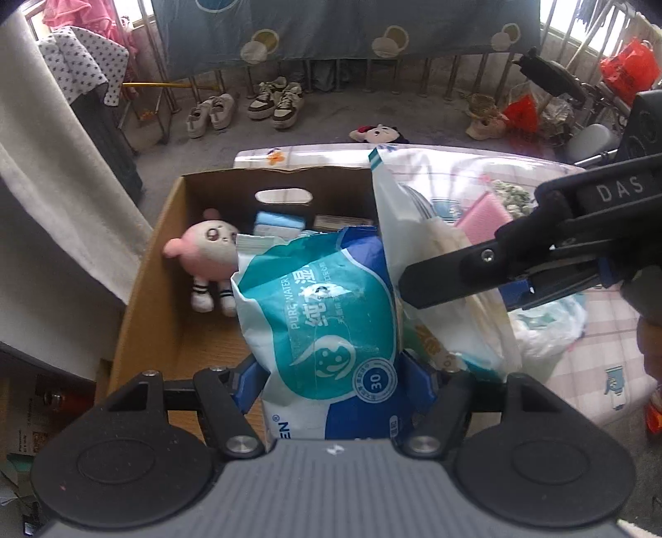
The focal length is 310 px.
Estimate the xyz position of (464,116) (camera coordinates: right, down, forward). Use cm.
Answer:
(66.4, -83.2, 129.3)

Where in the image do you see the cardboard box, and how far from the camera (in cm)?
(157, 298), 34.4 cm

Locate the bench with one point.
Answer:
[600, 352]

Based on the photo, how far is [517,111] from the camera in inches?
42.66

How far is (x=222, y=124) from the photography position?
125.8 centimetres

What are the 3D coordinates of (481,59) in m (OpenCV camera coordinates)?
(0.767, -1.146, 1.140)

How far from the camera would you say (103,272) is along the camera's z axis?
604mm

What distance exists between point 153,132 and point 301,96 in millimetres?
833

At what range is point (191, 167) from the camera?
118.5cm

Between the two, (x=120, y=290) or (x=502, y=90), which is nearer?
(x=120, y=290)

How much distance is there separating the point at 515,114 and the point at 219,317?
1.500 m

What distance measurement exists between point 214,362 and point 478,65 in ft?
5.708

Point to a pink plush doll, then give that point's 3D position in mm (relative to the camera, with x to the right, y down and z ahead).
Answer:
(209, 248), at (-150, -40, 356)

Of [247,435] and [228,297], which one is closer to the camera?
[247,435]

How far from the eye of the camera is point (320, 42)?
42.44 inches

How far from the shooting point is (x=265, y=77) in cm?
131.3

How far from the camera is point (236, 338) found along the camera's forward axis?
0.389 m

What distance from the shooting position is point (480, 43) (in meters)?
1.009

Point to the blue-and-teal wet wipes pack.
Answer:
(327, 331)

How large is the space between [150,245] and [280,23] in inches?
49.50

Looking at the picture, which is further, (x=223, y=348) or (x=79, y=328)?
(x=79, y=328)
